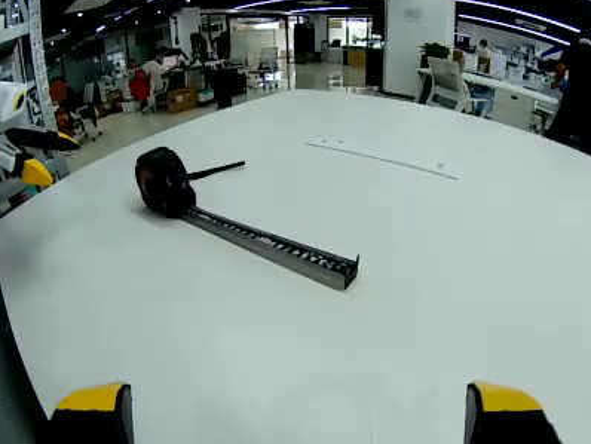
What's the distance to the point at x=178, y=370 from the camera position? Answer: 0.210 m
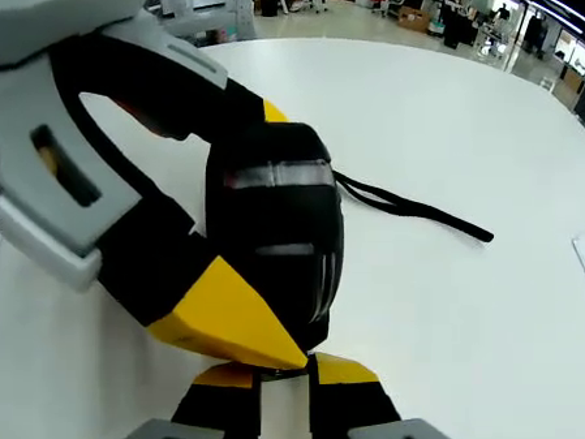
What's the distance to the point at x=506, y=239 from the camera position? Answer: 0.168 m
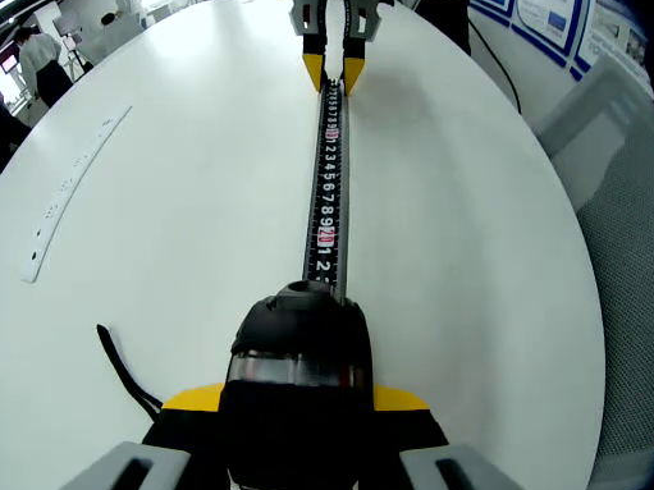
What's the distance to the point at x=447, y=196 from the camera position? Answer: 0.197 m
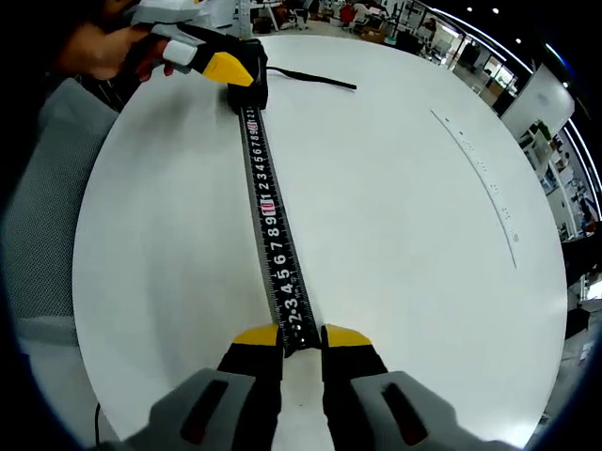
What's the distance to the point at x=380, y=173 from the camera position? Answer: 0.178 m
